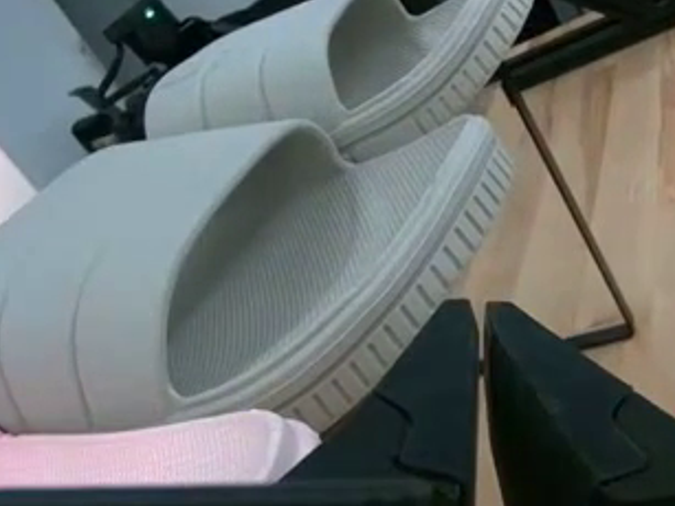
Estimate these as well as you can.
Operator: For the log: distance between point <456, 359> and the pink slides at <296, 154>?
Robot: Pink slides not visible.
